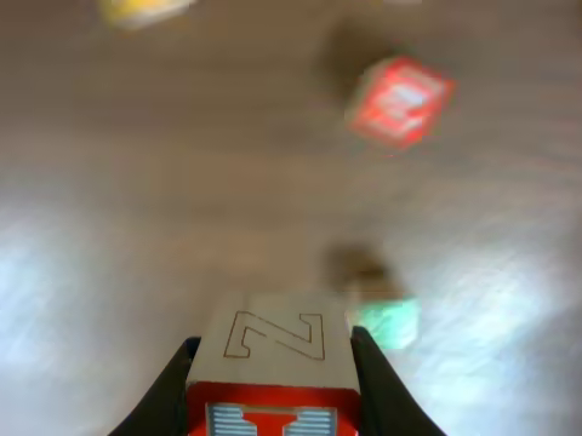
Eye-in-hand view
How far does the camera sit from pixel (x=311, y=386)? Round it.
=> 3 in
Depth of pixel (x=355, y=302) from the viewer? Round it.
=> 10 in
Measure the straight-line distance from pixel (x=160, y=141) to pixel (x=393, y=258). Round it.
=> 6 in
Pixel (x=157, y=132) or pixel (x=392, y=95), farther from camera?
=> pixel (x=157, y=132)
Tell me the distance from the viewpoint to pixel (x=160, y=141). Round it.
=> 8 in
